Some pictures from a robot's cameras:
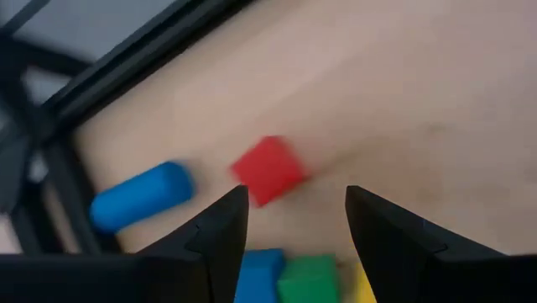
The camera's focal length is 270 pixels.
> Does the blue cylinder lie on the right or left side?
Left
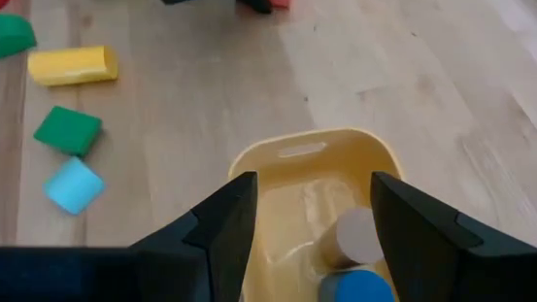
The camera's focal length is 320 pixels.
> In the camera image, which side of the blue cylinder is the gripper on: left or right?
Left
